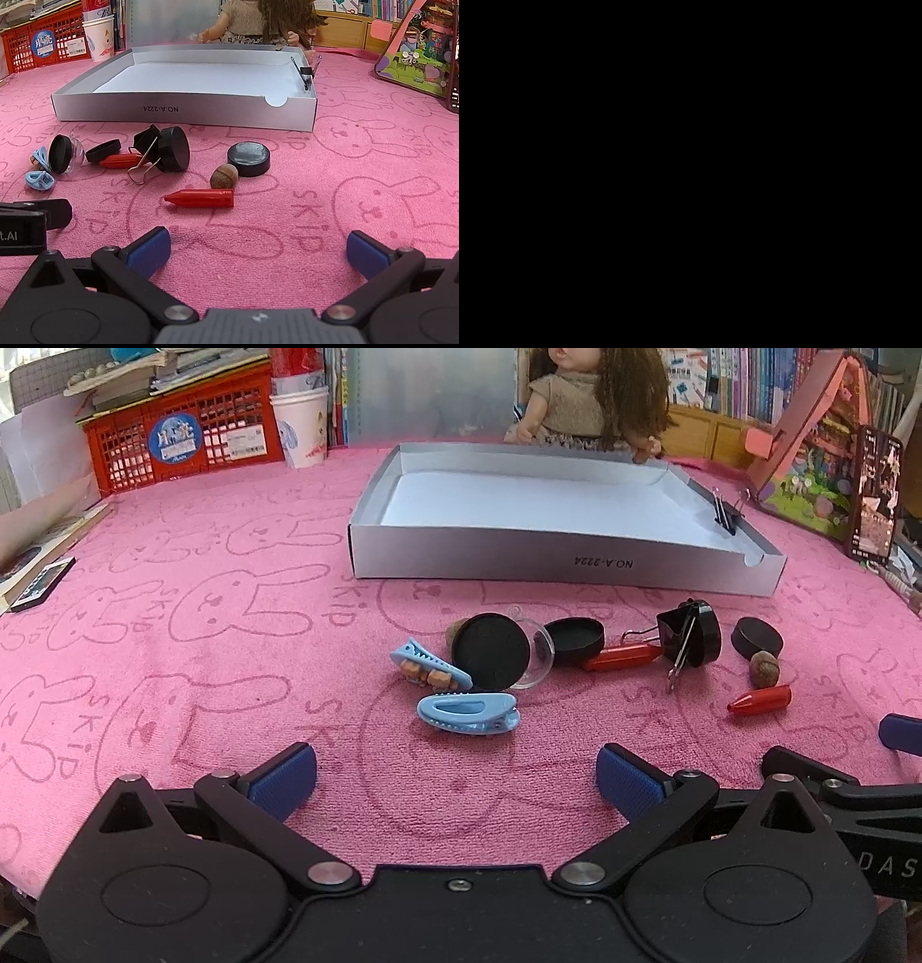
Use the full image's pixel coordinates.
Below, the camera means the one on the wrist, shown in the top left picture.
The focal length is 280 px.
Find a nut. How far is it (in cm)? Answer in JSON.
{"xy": [224, 175], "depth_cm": 18.9}
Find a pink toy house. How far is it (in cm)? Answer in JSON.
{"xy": [432, 36], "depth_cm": 35.4}
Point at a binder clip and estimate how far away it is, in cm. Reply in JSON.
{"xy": [304, 72], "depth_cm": 31.4}
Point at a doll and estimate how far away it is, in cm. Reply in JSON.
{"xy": [261, 3], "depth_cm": 44.7}
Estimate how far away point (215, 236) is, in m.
0.164
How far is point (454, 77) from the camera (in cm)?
32.7
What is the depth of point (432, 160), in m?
0.238
